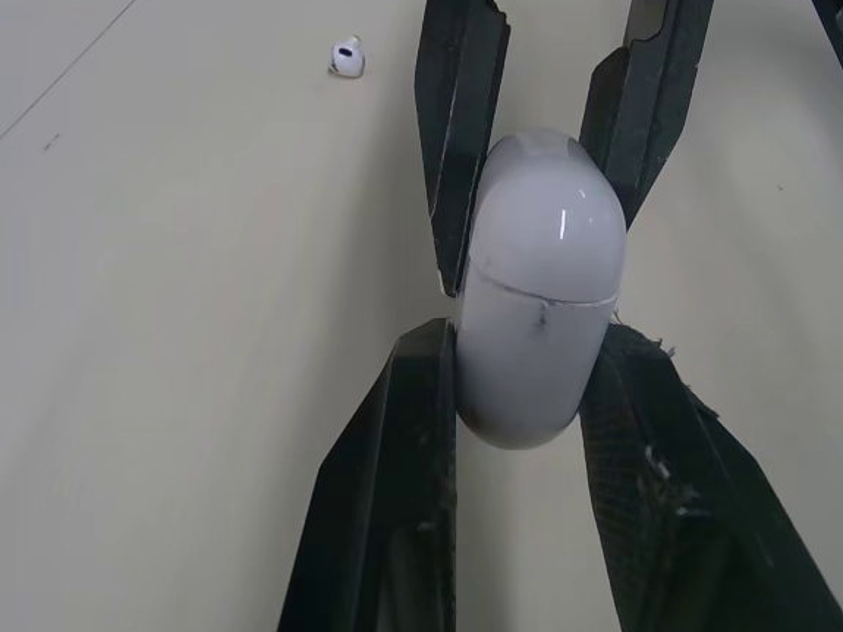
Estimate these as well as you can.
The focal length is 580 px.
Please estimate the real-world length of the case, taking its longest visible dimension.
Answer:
45mm
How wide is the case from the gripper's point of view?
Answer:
19mm
